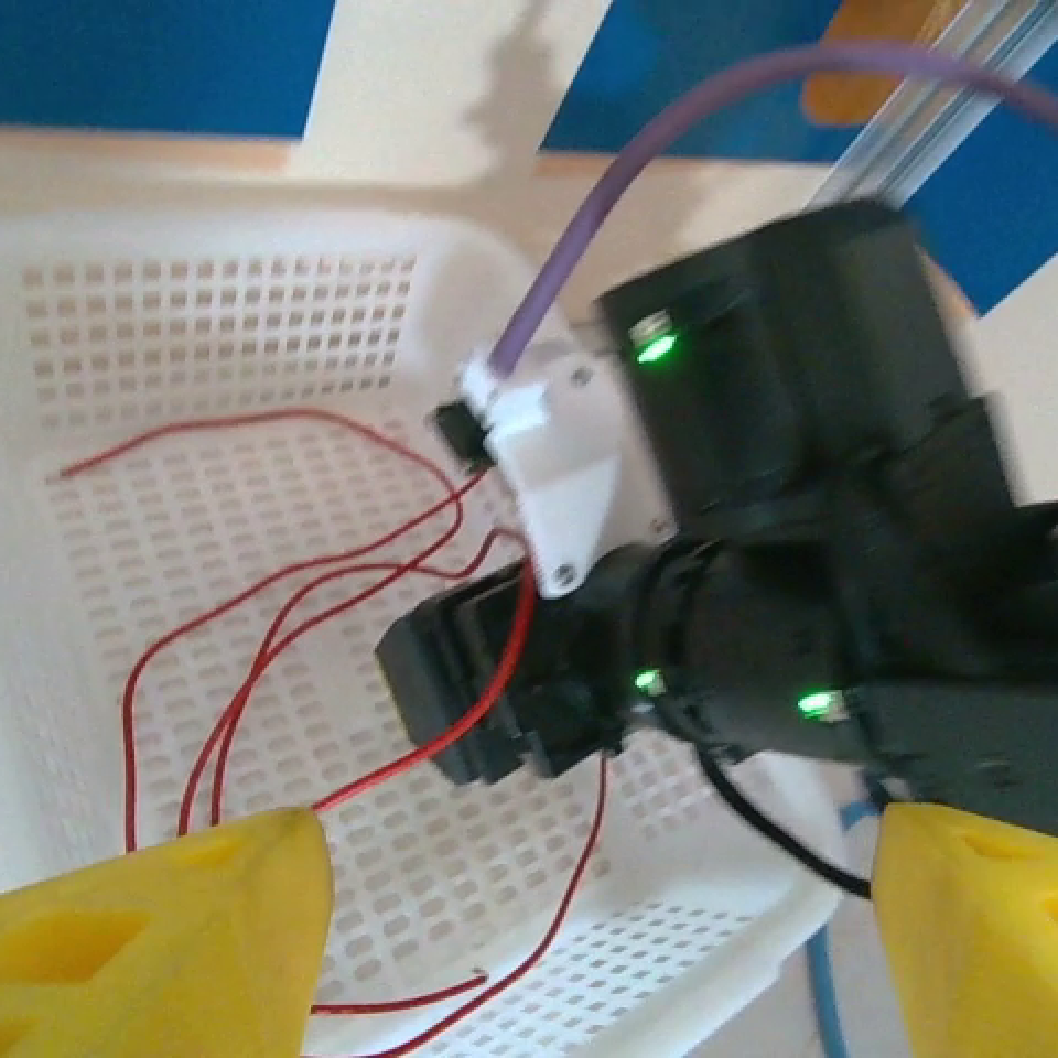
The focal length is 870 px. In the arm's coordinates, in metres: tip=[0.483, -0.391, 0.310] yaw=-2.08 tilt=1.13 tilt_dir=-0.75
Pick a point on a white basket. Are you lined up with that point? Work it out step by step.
White basket: pixel (40, 336)
Going straight down, the gripper lands at: (232, 1052)
Gap right in the picture ≈ -0.134 m
Gap up in the picture ≈ 0.229 m
Picture right, in the arm's axes = (cos(yaw), sin(yaw)) = (cos(-2.08), sin(-2.08)) = (-0.487, -0.873)
Picture up, in the arm's axes = (-sin(yaw), cos(yaw)) = (0.873, -0.487)
Move = gap right × picture right + gap up × picture up = -0.134 × (-0.487, -0.873) + 0.229 × (0.873, -0.487) = (0.265, 0.005) m
Target = tip + move = (0.483, -0.391) + (0.265, 0.005) = (0.748, -0.386) m
Length of the move = √(0.265² + 0.005²) = 0.265 m
Lined up (within 0.02 m)? 0.265 ≥ 0.02, so no
